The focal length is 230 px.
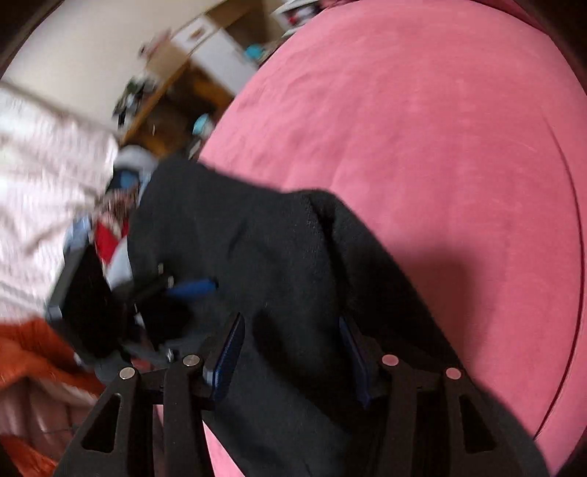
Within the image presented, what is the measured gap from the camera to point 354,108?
0.186m

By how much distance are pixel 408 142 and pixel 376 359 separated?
0.162 metres

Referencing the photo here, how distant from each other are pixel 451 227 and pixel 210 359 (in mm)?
152

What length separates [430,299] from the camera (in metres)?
0.110

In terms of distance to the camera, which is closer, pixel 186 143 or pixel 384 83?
pixel 384 83

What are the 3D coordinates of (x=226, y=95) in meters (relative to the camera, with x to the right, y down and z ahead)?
(-0.370, -0.964, 1.067)

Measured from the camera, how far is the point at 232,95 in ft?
3.591

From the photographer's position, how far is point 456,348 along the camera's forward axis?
9.3 cm

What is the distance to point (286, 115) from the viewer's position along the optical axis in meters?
0.238

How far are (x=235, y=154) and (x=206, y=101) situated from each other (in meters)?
1.232

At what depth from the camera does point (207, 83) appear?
0.962 meters

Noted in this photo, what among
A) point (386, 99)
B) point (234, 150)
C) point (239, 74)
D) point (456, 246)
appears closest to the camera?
point (456, 246)

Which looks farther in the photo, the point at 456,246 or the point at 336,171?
the point at 336,171

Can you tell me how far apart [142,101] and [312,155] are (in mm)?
1490

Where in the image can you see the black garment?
(278, 264)

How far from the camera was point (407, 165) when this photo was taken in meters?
0.143

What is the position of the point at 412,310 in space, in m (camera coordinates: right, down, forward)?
(0.071, 0.031, 0.111)

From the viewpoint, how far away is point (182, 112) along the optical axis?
47.19 inches
